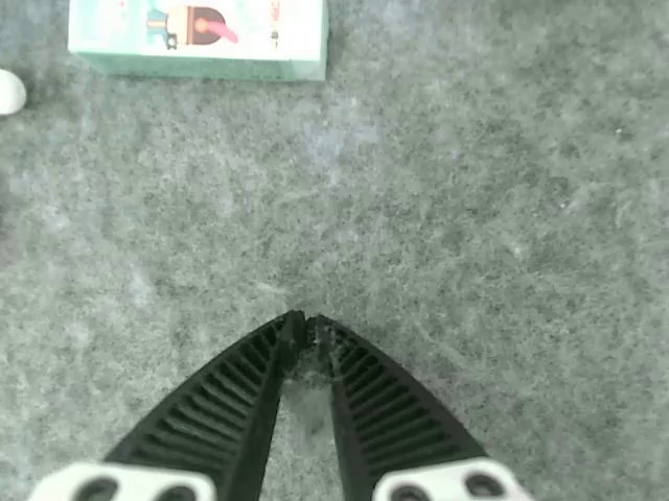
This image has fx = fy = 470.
What is the depth value of the point at <590, 161>? Answer in mm. Answer in a sentence.
=> In this image, the depth of the point at <590, 161> is roughly 122 mm.
Distance of the point at <438, 201> from the lens? Answer in mm. Answer in a sentence.
=> From the viewpoint of this photo, the point at <438, 201> is 123 mm away.
How far does the point at <112, 402> lie from the point of view of this shot? Answer in mm. Answer in a sentence.
=> The point at <112, 402> is at a depth of 126 mm.
Estimate depth: the point at <260, 91>. Answer in mm. Answer in a sentence.
=> The point at <260, 91> lies at roughly 123 mm from the camera.
How far is the point at <438, 201> to the point at <112, 402>? Answer in mm. Answer in a sentence.
=> Going straight from the point at <438, 201> to the point at <112, 402> covers 101 mm.
Determine the distance from the point at <292, 82> to the point at <538, 427>. Answer in mm. Answer in a sentence.
=> The point at <538, 427> lies at a distance from the point at <292, 82> of about 110 mm.
How much distance separates the camera from the point at <538, 427>? Answer in mm. Answer in a sentence.
=> The range from the camera to the point at <538, 427> is 123 mm.
